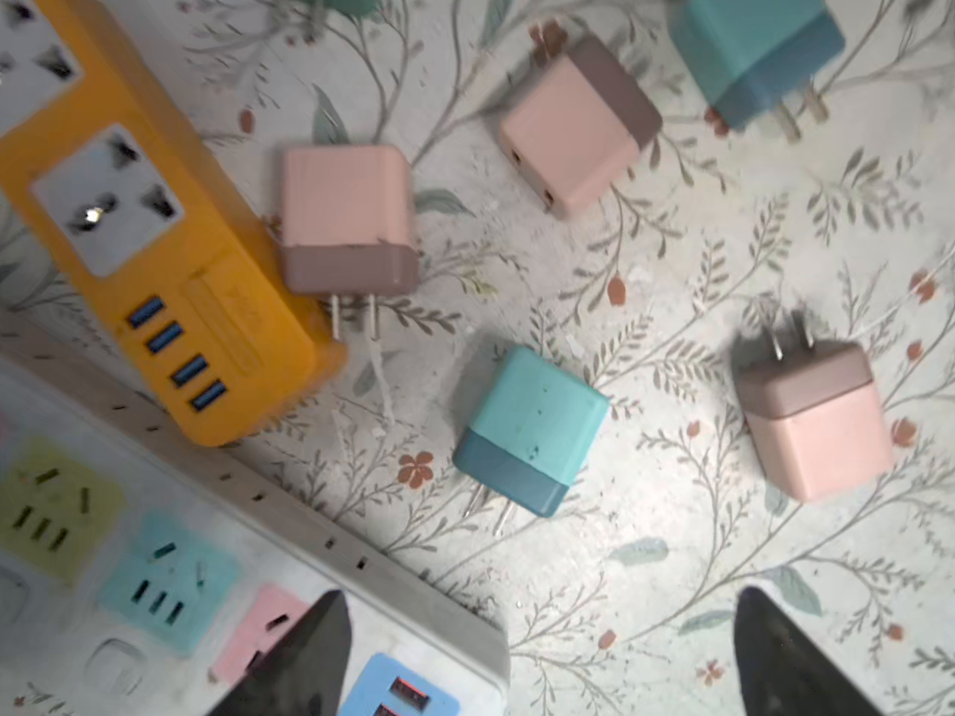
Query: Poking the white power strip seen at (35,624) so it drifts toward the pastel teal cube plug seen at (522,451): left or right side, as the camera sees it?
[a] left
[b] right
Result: a
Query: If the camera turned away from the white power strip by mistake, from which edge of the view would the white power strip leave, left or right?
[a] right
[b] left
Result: b
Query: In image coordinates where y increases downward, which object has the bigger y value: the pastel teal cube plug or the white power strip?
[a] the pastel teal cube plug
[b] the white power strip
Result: b
